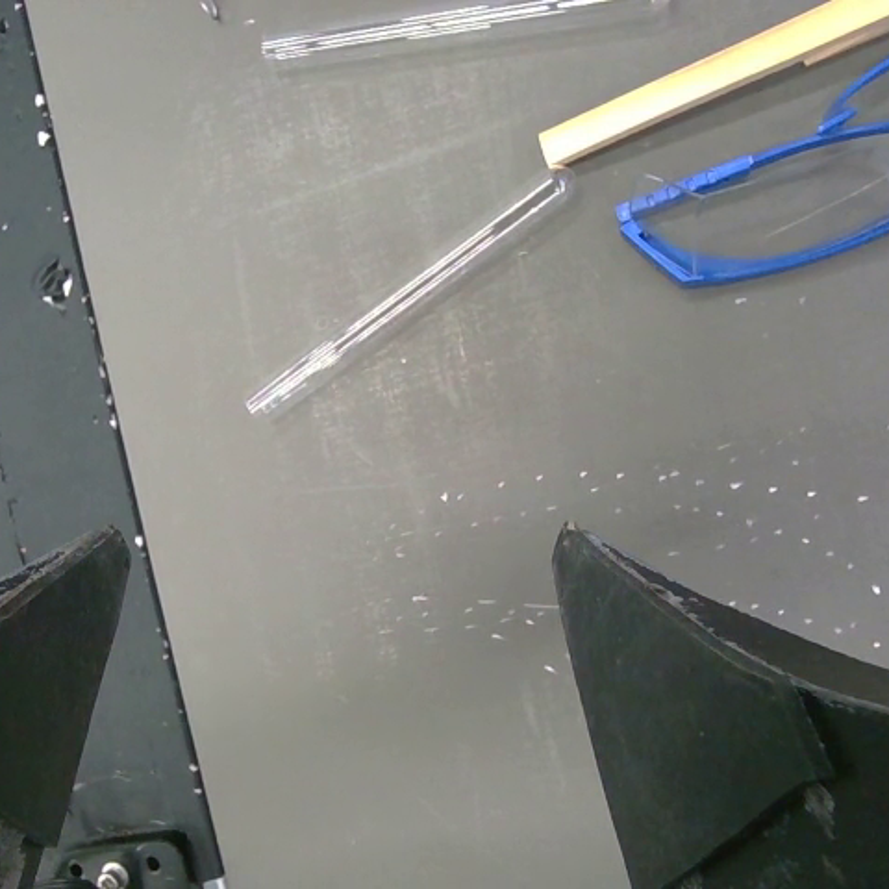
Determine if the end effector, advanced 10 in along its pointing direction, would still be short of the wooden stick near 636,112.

No.

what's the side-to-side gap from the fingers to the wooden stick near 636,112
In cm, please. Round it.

Right 10 cm.

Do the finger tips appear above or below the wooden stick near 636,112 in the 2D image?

Below.

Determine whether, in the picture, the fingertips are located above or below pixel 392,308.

Below.

